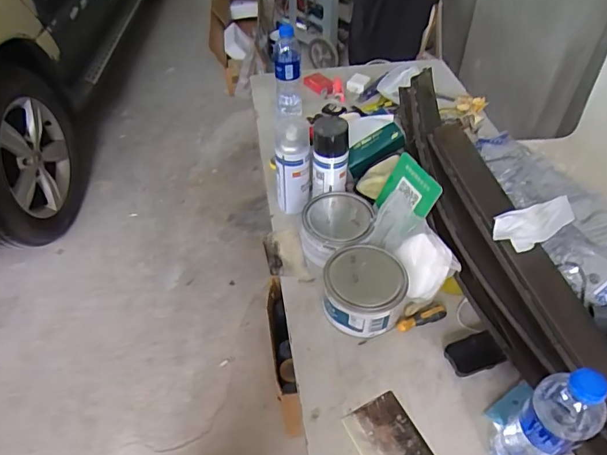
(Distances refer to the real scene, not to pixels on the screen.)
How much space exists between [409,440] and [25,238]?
1495 millimetres

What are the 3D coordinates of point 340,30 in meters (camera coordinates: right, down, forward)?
(0.218, -1.165, 2.680)

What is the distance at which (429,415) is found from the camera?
0.654 m

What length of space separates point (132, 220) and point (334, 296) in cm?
140.6

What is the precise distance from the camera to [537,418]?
0.502 metres

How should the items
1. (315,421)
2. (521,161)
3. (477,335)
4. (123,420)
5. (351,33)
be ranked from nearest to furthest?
(315,421)
(477,335)
(521,161)
(123,420)
(351,33)

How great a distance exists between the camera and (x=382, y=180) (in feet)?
2.927

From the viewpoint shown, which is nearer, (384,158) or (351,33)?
(384,158)

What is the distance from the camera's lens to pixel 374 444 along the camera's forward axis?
24.74 inches

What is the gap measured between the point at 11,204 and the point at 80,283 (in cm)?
36.4

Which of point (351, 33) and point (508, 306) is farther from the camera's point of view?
point (351, 33)

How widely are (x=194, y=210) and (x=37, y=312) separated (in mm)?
679

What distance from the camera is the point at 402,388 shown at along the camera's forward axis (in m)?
0.679

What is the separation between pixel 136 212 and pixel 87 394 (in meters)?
0.774

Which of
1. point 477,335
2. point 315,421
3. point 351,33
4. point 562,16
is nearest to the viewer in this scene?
point 315,421

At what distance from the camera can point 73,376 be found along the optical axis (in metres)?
1.431

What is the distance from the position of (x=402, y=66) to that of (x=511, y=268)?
27.98 inches

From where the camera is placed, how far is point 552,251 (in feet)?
2.453

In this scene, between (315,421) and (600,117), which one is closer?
(315,421)

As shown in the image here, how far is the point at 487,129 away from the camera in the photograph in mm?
1129

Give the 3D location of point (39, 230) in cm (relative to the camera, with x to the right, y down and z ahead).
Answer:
(-95.8, 1.1, 162.5)

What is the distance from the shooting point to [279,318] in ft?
4.360

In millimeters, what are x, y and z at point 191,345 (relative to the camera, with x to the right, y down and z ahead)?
(-374, 393, 1507)
